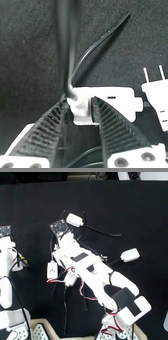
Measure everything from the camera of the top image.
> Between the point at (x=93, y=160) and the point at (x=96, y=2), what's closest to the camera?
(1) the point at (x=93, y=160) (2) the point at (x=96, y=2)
1
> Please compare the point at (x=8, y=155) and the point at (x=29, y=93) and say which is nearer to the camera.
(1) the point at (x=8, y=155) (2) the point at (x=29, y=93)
1
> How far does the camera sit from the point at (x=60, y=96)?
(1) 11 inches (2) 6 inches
2
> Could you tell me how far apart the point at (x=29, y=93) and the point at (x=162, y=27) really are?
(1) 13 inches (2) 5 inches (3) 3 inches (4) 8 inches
2
